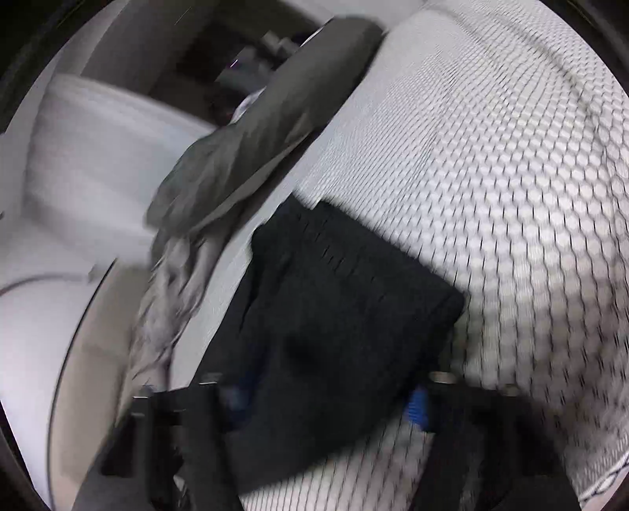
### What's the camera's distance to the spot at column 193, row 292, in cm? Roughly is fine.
approximately 75 cm

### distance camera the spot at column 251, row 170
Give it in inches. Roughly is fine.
approximately 17 in

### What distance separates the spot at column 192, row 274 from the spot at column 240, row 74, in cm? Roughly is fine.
approximately 340 cm

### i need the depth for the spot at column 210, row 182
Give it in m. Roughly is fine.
approximately 0.45 m

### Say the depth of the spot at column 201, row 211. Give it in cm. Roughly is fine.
approximately 50 cm

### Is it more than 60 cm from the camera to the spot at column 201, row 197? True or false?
false

